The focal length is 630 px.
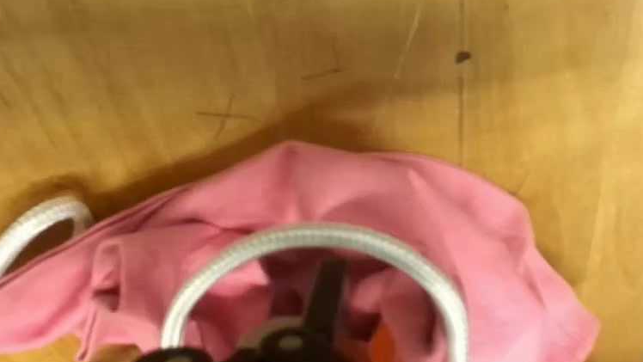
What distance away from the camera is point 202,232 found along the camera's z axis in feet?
0.696

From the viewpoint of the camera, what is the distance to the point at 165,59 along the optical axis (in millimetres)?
212

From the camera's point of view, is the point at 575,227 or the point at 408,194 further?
the point at 575,227

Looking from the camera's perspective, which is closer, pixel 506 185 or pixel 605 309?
pixel 506 185

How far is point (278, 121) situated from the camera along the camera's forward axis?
236 millimetres

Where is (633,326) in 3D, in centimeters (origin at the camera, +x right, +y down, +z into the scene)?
(21.2, 9.9, 40.6)

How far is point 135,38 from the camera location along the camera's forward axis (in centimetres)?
20.5

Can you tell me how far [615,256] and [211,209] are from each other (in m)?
0.251

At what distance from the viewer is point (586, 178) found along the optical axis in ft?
0.996

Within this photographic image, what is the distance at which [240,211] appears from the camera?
0.701 ft

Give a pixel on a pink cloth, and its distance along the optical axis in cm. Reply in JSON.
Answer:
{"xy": [450, 224], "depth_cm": 22.5}

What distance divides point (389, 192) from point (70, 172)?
0.108 meters

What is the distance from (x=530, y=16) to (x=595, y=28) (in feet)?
0.112

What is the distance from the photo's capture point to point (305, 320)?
126 millimetres

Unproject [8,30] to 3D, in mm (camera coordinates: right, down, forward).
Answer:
(-89, -43, 195)

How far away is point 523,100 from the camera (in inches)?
10.32

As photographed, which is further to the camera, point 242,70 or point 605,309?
point 605,309

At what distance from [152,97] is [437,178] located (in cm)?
10.4

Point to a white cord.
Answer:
(329, 234)
